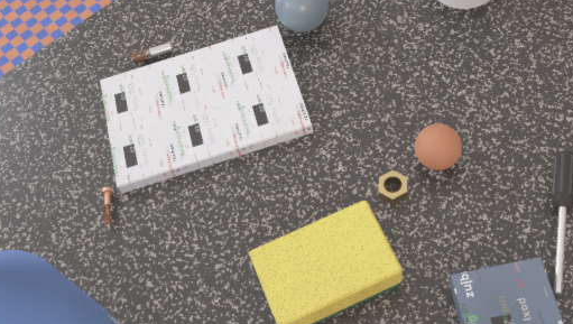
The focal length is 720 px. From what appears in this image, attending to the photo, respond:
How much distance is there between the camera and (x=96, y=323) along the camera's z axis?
457mm

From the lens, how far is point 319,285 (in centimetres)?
60.6

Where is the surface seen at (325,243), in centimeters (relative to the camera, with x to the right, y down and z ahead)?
(3.4, 7.0, 62.2)

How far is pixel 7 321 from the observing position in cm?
38.6

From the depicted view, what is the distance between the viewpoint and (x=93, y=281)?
2.230ft

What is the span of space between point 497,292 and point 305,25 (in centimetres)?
33.3

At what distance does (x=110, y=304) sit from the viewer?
2.186ft

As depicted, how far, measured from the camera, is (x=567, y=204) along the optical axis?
2.042 ft

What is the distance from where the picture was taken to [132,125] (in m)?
0.741

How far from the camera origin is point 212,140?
28.21 inches

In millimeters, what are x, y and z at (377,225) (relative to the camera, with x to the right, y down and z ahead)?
(78, 55, 622)

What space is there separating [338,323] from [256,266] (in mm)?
85
